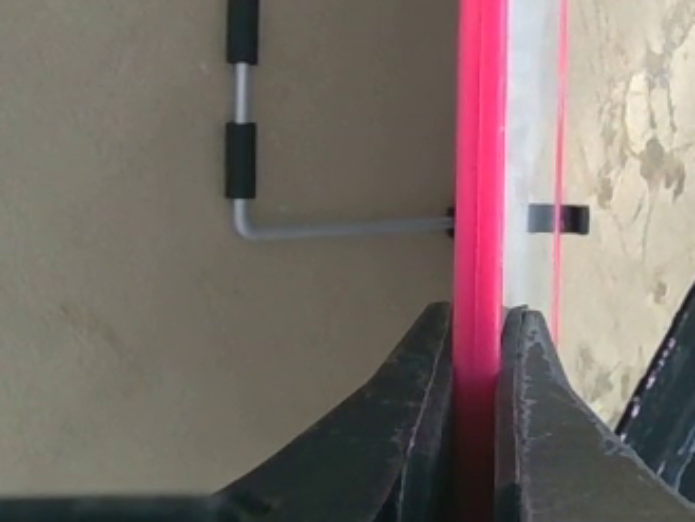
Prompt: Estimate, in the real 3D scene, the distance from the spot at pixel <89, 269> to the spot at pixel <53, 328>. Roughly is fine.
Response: 0.02 m.

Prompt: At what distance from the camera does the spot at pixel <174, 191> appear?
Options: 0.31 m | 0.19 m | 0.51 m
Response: 0.31 m

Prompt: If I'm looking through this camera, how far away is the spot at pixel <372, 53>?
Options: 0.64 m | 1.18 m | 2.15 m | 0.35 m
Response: 0.35 m

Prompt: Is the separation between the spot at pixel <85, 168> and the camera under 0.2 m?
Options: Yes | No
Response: No

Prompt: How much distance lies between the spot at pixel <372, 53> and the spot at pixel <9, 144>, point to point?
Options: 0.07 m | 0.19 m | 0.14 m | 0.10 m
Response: 0.14 m

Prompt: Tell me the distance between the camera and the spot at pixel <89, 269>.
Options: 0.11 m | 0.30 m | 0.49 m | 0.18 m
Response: 0.30 m

